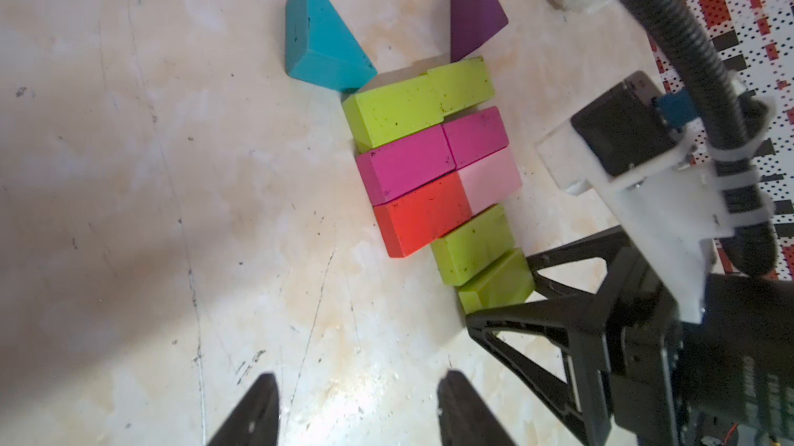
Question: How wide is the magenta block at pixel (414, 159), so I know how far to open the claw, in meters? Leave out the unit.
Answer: 0.028

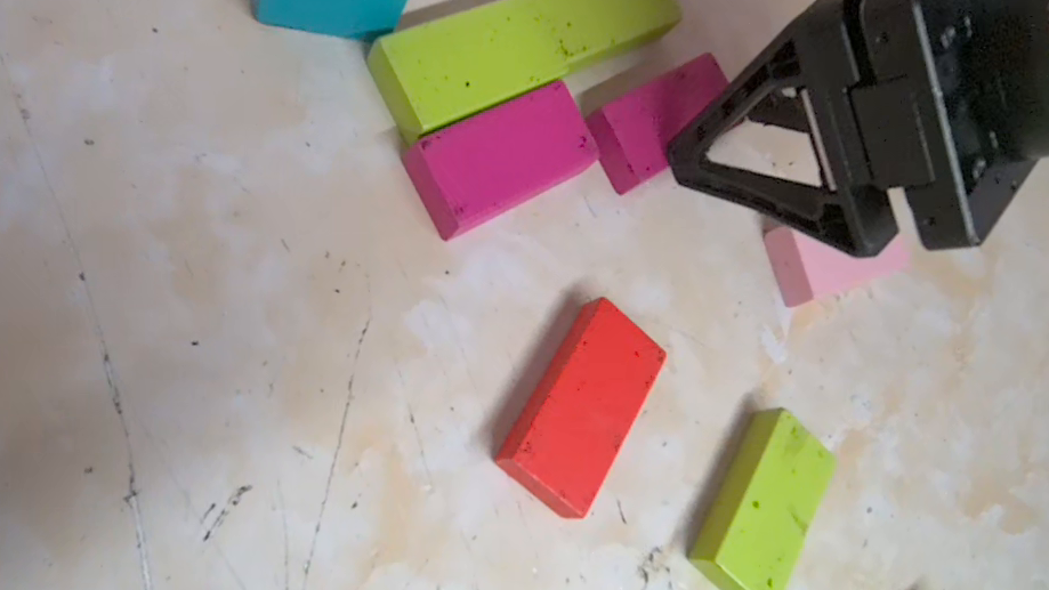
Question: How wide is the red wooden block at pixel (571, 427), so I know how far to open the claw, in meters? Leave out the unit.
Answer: 0.033

